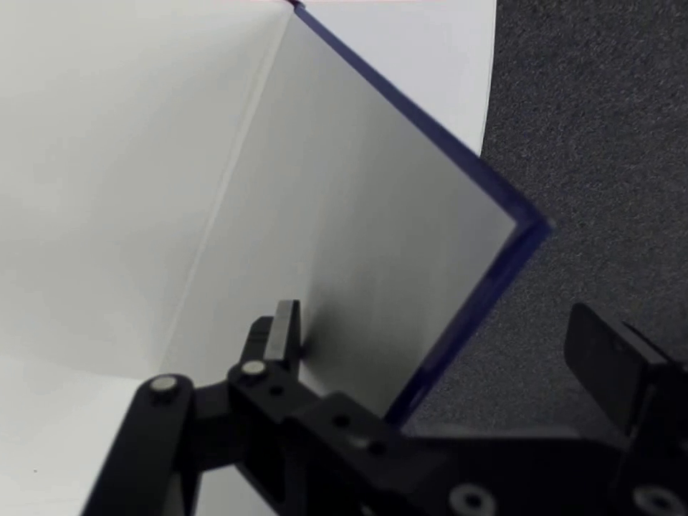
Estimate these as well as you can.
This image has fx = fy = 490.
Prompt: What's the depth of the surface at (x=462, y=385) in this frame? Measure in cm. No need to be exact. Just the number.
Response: 166

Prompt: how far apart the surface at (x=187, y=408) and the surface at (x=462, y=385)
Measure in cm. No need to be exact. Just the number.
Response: 167

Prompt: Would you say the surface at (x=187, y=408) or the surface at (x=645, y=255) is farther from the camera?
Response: surface at (x=645, y=255)

